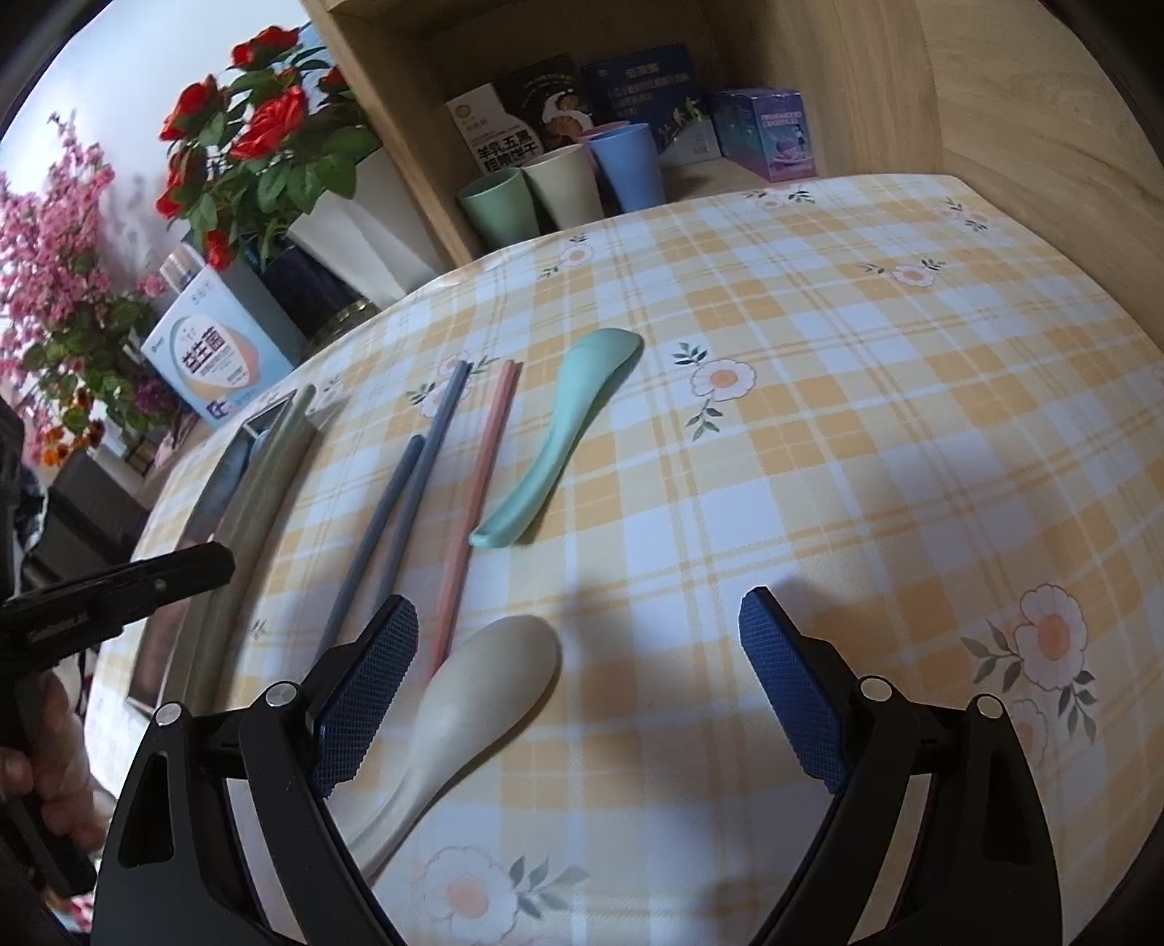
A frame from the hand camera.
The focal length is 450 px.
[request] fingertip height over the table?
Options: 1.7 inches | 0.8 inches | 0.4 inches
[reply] 0.8 inches
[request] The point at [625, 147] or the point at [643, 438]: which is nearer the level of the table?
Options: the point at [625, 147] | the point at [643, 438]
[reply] the point at [643, 438]
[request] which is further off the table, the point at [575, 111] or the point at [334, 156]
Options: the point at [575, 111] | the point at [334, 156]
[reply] the point at [334, 156]
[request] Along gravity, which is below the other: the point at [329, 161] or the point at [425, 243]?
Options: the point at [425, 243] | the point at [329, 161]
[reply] the point at [425, 243]
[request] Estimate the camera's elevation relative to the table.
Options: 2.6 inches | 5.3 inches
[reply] 5.3 inches
